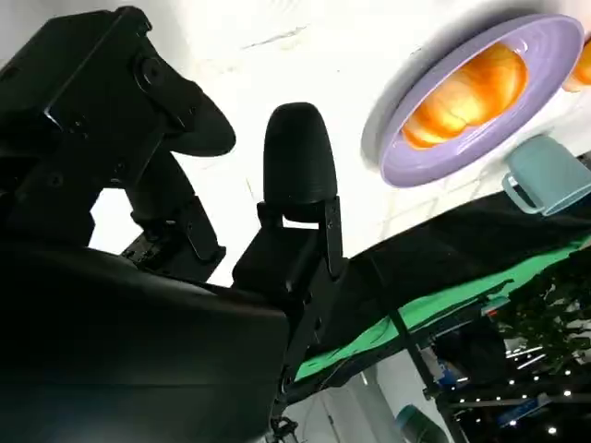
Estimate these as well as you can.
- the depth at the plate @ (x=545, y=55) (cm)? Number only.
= 31.9
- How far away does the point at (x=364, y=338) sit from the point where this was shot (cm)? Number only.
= 91.5
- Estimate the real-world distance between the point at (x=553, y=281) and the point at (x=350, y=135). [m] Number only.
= 4.159
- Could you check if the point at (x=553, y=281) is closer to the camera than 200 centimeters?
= No.
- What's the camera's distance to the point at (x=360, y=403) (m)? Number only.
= 2.127
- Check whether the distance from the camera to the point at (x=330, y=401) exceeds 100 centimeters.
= Yes.
